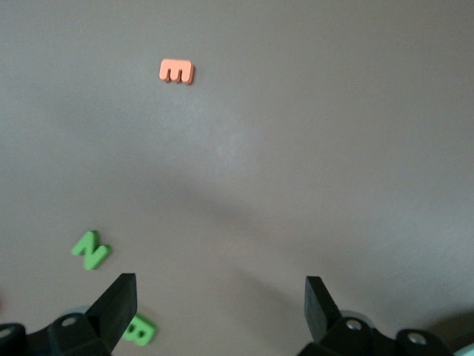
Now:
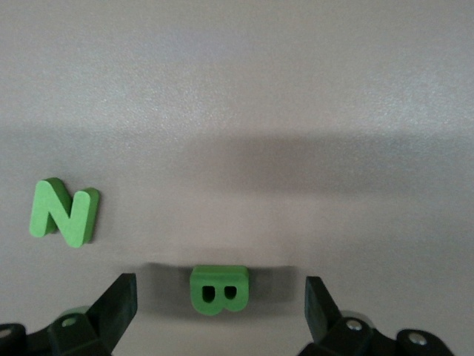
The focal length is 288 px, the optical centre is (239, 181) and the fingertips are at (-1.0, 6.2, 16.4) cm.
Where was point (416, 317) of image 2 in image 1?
out of view
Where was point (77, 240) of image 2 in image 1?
[89, 267]
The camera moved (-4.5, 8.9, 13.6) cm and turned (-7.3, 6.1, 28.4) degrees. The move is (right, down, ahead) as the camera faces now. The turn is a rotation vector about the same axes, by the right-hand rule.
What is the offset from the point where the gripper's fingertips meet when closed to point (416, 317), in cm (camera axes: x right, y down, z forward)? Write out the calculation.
Match in image 1: out of view, so can't triangulate
Estimated depth ≈ 16.0 cm
Right of the camera ≈ 10.0 cm
Down from the camera ≈ 7.7 cm
Offset = (right, down, depth) - fingertips = (10.0, 7.7, 16.0) - (-1.0, 6.2, 16.4) = (11.0, 1.5, -0.4) cm
Between the fingers? no
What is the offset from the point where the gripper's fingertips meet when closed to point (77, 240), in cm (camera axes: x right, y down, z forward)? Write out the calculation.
Match in image 1: (89, 267)
Lens distortion: small
Without the rotation = (89, 267) rotated by (7.3, -6.1, -28.4) degrees = (109, 301)
Parallax in y = 301 - 240 = 61 px
Pixels from centre = 301 - 181 = 120 px
Depth = (focal length · move down - pixels from centre · move ahead) / parallax = (288 · 8.9 - 120 · 13.6) / 61 = (2563.2 - 1632) / 61 = 931.2 / 61 = 15.3 cm
Right of the camera = (x - centre x) · depth / focal length = (77 - 239) · 15.3 / 288 = -8.6 cm
Down from the camera = (y - centre y) · depth / focal length = (240 - 181) · 15.3 / 288 = 3.1 cm
Offset = (right, down, depth) - fingertips = (-8.6, 3.1, 15.3) - (-1.0, 6.2, 16.4) = (-7.6, -3.1, -1.1) cm
Between the fingers? no
